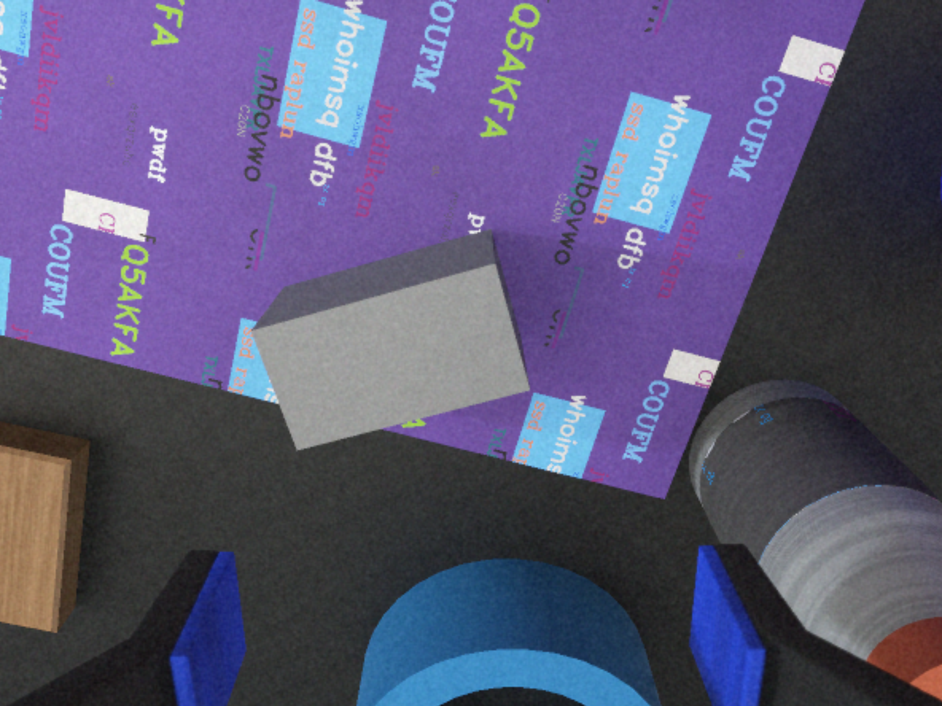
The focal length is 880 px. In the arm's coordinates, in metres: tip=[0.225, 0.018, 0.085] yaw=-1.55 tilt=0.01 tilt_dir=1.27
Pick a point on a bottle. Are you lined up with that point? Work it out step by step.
Bottle: at (840, 531)
Where the gripper would land: (467, 403)
Gap right in the picture ~ 0.085 m
Gap up in the picture ~ -0.020 m
Picture right, in the arm's axes = (cos(yaw), sin(yaw)) = (cos(-1.55), sin(-1.55)) = (0.021, -1.000)
Picture up, in the arm's axes = (-sin(yaw), cos(yaw)) = (1.000, 0.021)
Move = gap right * picture right + gap up * picture up = 0.085 * (0.021, -1.000) + (-0.020) * (1.000, 0.021) = (-0.018, -0.085) m
New position = tip + move = (0.225, 0.018) + (-0.018, -0.085) = (0.207, -0.067) m
Length of the move = sqrt((-0.018)**2 + (-0.085)**2) = 0.087 m
Lined up (within 0.02 m)? 0.087 >= 0.02, so no
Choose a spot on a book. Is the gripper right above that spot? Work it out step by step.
Book: at (379, 150)
Where the gripper would land: (467, 403)
Gap right in the picture ~ -0.023 m
Gap up in the picture ~ 0.058 m
Picture right, in the arm's axes = (cos(yaw), sin(yaw)) = (cos(-1.55), sin(-1.55)) = (0.021, -1.000)
Picture up, in the arm's axes = (-sin(yaw), cos(yaw)) = (1.000, 0.021)
Move = gap right * picture right + gap up * picture up = -0.023 * (0.021, -1.000) + 0.058 * (1.000, 0.021) = (0.058, 0.024) m
New position = tip + move = (0.225, 0.018) + (0.058, 0.024) = (0.283, 0.042) m
Length of the move = sqrt(0.058**2 + 0.024**2) = 0.063 m
Lined up (within 0.02 m)? 0.063 >= 0.02, so no
